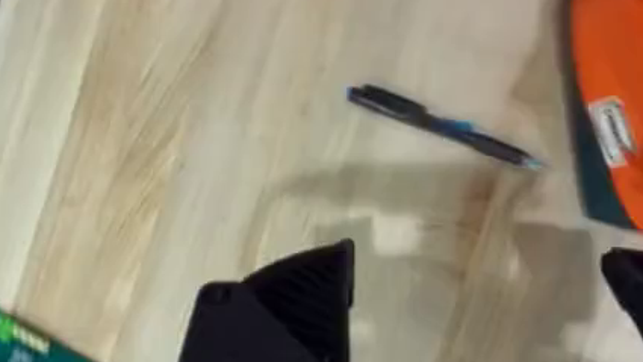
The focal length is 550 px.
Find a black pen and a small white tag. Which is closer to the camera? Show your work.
Black pen: at (369, 96), depth ≈ 38.5 cm
Small white tag: at (611, 129), depth ≈ 33.0 cm
Depths: 33.0 < 38.5
Answer: small white tag
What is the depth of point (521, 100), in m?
0.379
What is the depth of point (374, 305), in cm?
39.2
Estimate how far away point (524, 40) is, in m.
0.378
